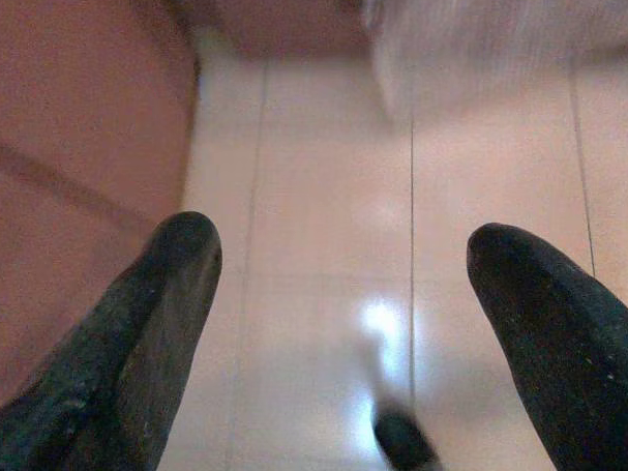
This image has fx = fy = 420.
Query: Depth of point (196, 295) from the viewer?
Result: Close to 8.8 cm.
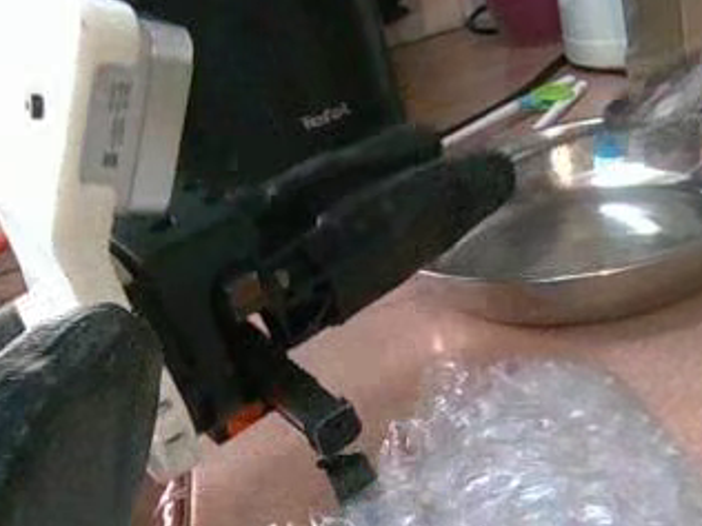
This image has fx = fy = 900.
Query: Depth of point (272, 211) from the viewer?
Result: Close to 24.2 cm.
